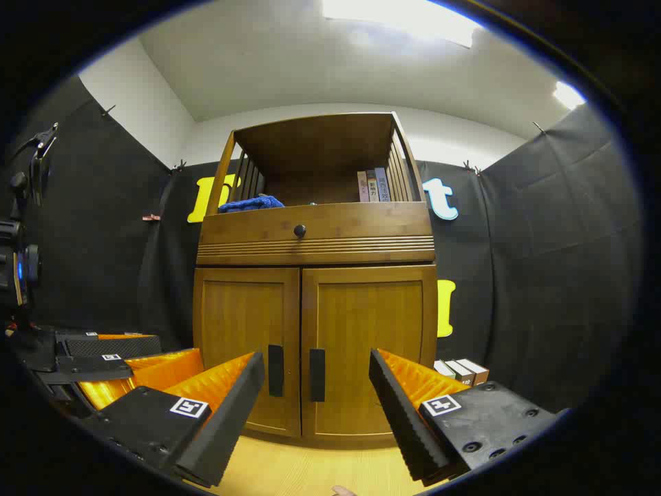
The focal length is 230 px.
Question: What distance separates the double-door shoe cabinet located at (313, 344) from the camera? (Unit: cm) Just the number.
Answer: 40.6

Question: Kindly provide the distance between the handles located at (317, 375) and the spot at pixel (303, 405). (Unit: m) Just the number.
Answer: 0.120

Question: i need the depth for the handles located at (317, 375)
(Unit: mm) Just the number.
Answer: 364

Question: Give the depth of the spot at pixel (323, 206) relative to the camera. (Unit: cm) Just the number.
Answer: 49.8

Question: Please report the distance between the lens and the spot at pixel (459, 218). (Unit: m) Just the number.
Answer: 1.061

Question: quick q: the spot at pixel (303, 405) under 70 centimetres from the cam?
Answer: Yes

